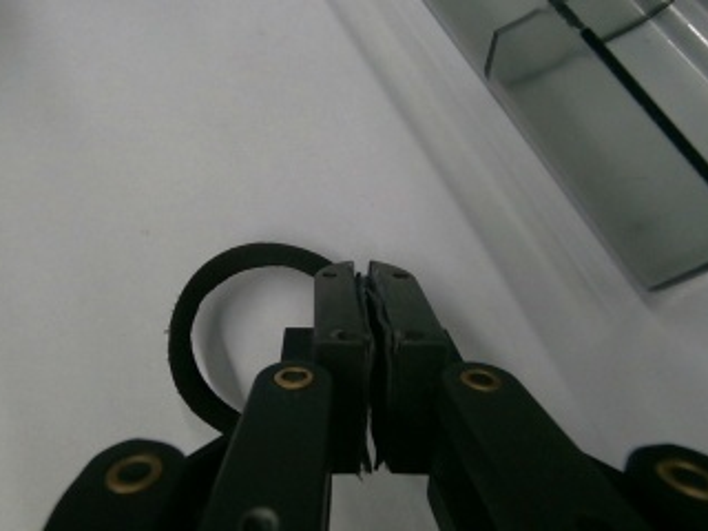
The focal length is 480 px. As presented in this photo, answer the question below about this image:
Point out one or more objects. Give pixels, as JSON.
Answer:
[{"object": "ring", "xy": [202, 321]}]

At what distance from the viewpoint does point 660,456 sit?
2.25 inches

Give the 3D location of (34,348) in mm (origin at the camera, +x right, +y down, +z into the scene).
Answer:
(-86, 22, 121)

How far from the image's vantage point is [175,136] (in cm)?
13.6

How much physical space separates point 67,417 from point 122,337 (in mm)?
24

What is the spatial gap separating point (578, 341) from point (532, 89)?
0.186 feet

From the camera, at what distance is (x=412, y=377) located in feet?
0.233

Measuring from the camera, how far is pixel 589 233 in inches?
4.66

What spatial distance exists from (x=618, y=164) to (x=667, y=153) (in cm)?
1.4

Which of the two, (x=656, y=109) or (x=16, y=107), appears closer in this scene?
(x=656, y=109)

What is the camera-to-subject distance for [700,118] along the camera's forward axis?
0.404 ft

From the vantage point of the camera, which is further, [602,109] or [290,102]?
[290,102]

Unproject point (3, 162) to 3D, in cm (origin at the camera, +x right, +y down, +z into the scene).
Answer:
(-10.9, -3.2, 13.9)

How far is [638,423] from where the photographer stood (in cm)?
10.6

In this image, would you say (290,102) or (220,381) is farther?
(290,102)

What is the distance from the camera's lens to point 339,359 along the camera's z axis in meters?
0.072

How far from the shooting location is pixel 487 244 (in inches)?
4.71

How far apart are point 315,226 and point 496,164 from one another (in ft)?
0.159
